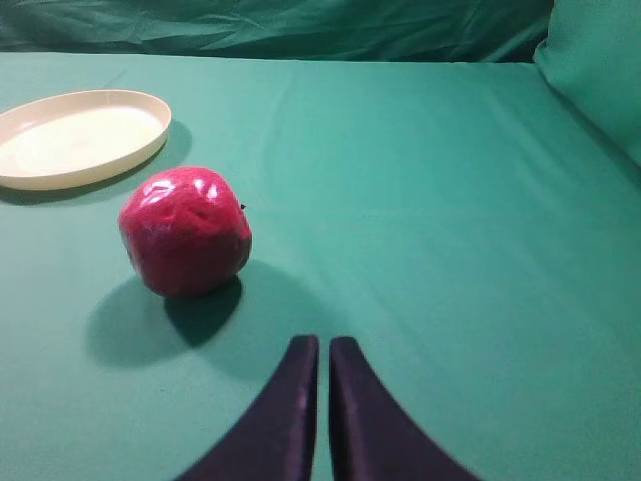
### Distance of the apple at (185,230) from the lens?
27.5 centimetres

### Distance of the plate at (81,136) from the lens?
50.7 centimetres

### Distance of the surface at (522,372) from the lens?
27.3 centimetres

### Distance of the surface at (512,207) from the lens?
39.1 centimetres

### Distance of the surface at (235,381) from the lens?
27.4 centimetres

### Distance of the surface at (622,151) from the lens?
45.3 centimetres

